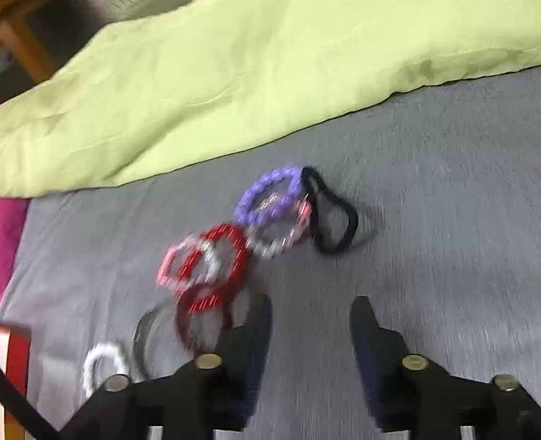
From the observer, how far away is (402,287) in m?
0.153

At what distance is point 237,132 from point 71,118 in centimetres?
21.9

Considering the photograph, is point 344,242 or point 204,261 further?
point 204,261

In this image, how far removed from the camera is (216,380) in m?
0.077

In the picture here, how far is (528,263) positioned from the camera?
0.412 ft

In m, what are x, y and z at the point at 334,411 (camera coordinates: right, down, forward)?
(0.030, 0.097, 0.133)

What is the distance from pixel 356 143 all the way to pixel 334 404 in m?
0.178

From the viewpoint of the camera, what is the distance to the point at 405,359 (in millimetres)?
75

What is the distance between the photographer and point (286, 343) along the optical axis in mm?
164

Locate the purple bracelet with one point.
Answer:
[270,194]

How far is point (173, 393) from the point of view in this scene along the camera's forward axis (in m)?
0.070

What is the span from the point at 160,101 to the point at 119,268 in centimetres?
16.1

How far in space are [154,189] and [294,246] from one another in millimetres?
181

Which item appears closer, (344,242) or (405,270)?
(405,270)

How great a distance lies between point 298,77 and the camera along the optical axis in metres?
0.241

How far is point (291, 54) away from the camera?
0.797 feet

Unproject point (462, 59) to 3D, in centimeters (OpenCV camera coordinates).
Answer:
(14.6, -12.8, 18.5)

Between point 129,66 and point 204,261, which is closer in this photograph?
point 204,261
